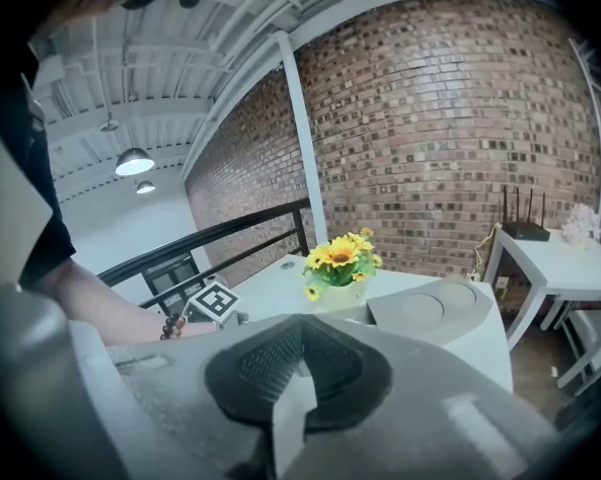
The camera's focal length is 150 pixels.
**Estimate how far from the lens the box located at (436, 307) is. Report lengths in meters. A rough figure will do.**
around 0.21 meters

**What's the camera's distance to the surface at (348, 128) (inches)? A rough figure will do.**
around 35 inches

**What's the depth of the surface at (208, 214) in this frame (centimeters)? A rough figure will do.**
around 328 centimeters

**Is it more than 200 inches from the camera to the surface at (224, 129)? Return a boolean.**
false

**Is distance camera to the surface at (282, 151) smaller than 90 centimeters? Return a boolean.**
false

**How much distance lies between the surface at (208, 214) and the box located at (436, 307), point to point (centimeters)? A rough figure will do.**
around 397 centimeters

